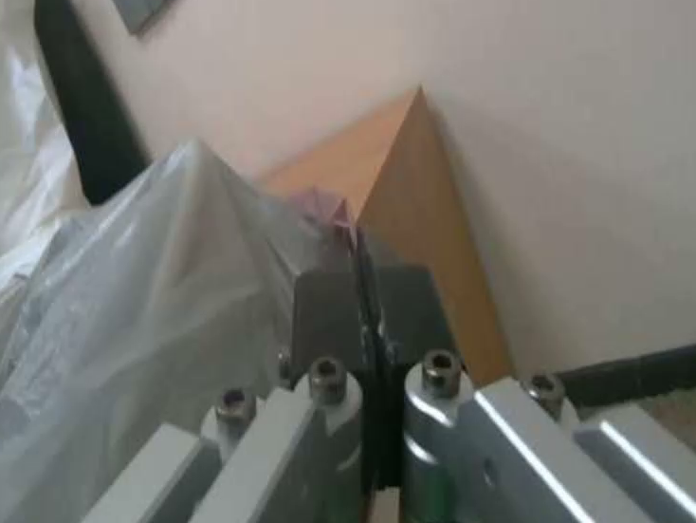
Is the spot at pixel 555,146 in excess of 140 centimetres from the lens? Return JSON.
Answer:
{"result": false}
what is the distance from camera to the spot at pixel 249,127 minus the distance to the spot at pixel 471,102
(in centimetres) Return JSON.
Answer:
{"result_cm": 10.4}
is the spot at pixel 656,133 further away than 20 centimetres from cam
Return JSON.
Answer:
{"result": true}
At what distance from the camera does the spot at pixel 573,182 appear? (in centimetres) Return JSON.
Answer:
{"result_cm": 61.1}
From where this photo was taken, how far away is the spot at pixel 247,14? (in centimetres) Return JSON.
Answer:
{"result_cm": 64.0}
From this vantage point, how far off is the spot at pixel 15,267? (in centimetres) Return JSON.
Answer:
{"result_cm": 58.3}
